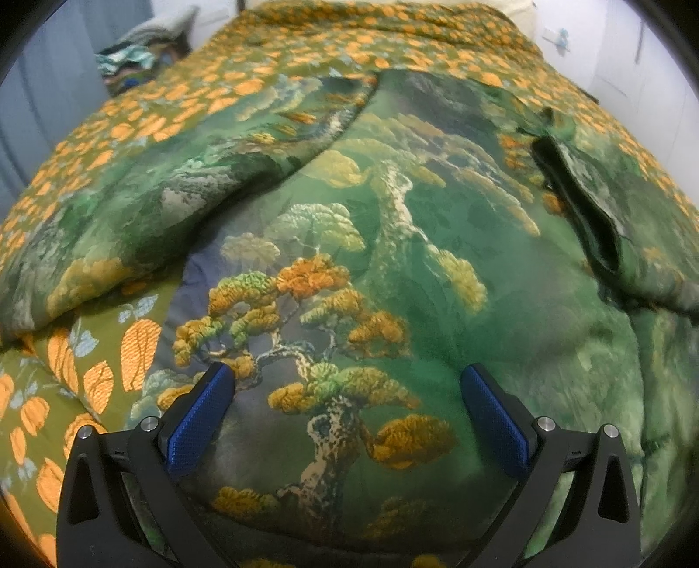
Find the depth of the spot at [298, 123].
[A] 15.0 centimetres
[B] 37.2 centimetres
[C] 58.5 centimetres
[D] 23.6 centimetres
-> [A] 15.0 centimetres
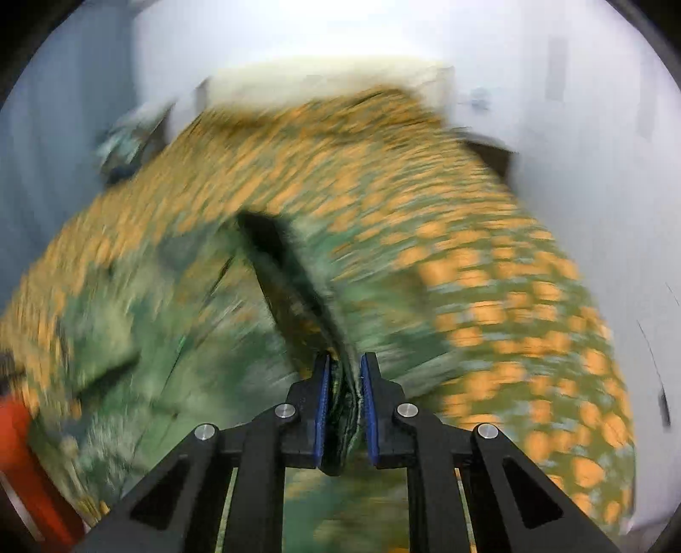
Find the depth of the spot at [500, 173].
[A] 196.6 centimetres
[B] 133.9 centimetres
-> [B] 133.9 centimetres
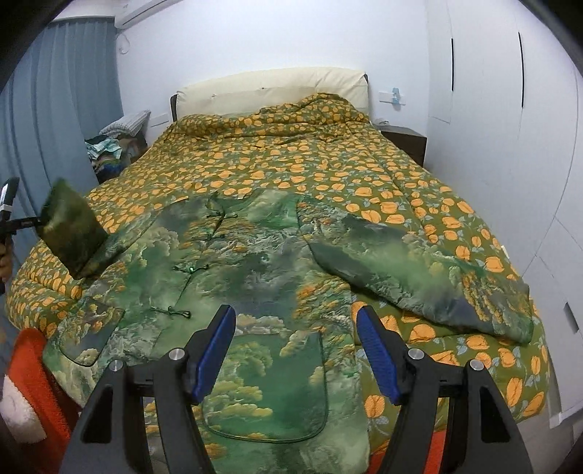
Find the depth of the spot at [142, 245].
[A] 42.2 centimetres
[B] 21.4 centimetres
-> [A] 42.2 centimetres
